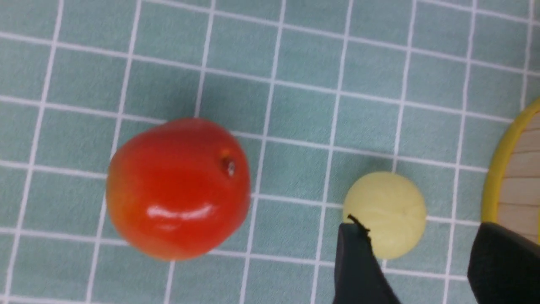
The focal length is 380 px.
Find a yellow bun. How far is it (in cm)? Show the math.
Position in the image: (385, 203)
Edge pixels: (358, 179), (416, 244)
Apparent size = sqrt((416 - 358)^2 + (244 - 179)^2) = 87 px
Physical size ≈ 5.3 cm
Depth = focal length * physical size / apparent size = 380 * 5.3 / 87 = 23.1 cm
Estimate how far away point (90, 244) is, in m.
0.241
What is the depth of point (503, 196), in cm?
26.6
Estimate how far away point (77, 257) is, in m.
0.239
